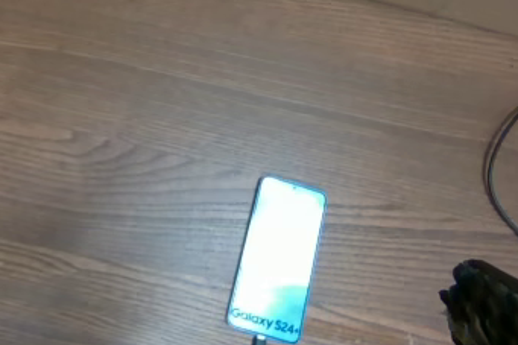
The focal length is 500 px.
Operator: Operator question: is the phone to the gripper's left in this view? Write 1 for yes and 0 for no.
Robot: 0
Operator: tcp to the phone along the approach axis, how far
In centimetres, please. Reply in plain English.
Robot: 31.2 cm along the approach axis.
